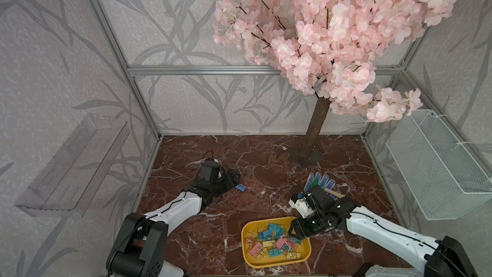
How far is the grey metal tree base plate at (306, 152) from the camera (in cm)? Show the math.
Endpoints: (297, 160), (315, 145)
True size ≈ 11.5 cm
Apparent size = √((315 − 297)² + (160 − 145)²) = 23 px
Focal length ≈ 220 px
Depth = focal length × true size ÷ apparent size = 220 × 11.5 ÷ 23 = 110.0 cm
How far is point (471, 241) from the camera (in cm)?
68.1
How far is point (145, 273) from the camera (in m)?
0.429
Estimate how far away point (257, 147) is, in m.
1.175
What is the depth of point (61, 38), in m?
0.658
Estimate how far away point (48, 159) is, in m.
0.616
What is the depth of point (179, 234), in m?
0.876
